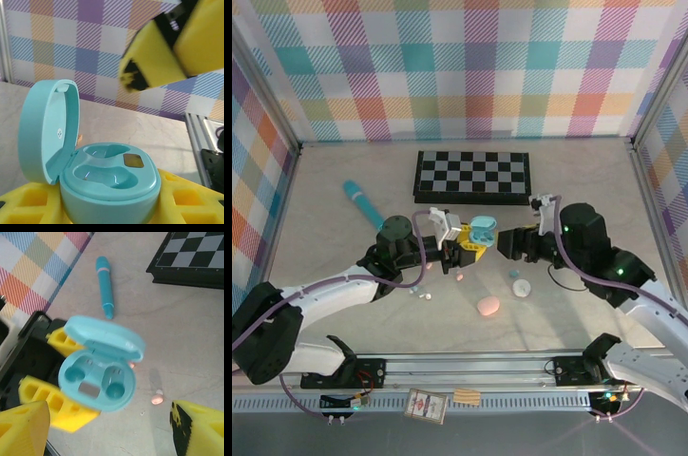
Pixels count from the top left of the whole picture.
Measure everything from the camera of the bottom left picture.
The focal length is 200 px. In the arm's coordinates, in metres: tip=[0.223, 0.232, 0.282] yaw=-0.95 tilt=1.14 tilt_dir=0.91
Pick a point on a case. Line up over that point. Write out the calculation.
Case: at (96, 377)
Spot straight below the gripper: (210, 450)
Gap right in the image ≈ -0.027 m
Gap up in the image ≈ 0.033 m
Image right, in the arm's axes = (cos(yaw), sin(yaw)) = (cos(-0.95), sin(-0.95)) = (0.582, -0.813)
Image up, in the arm's axes = (-sin(yaw), cos(yaw)) = (0.813, 0.582)
Move = gap right × image right + gap up × image up = -0.027 × (0.582, -0.813) + 0.033 × (0.813, 0.582) = (0.011, 0.041) m
Goal = tip + move = (0.223, 0.232) + (0.011, 0.041) = (0.234, 0.273) m
Distance to move = √(0.011² + 0.041²) = 0.042 m
Lined up already (within 0.02 m)? 0.042 ≥ 0.02, so no
